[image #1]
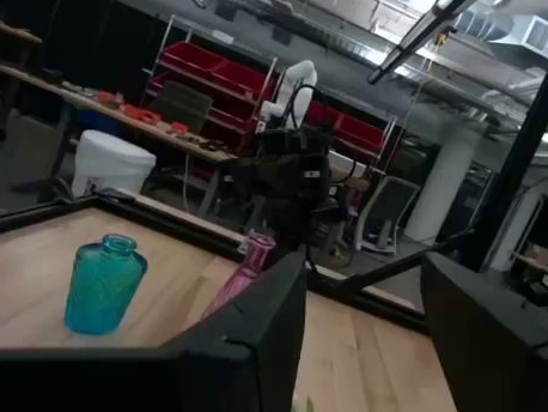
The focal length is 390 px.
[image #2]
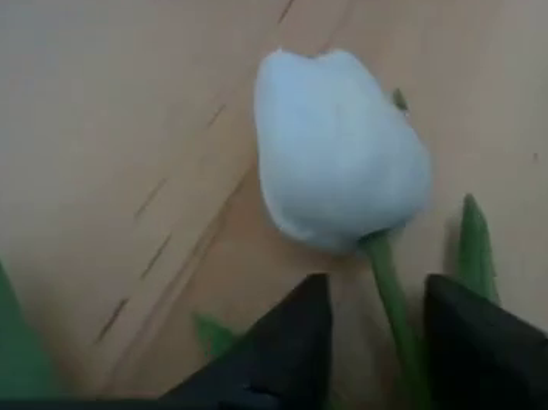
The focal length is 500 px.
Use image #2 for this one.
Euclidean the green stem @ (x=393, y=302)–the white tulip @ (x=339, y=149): 34 millimetres.
